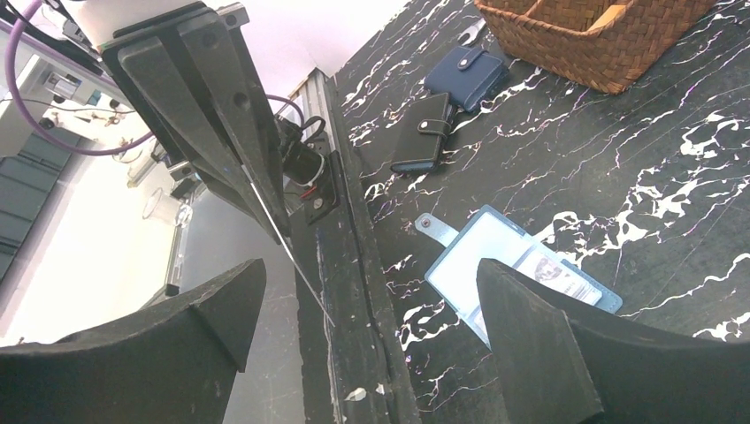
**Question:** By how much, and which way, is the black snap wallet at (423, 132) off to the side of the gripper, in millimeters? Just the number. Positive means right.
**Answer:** 68

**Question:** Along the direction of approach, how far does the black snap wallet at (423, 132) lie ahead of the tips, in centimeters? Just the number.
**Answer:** 32.2

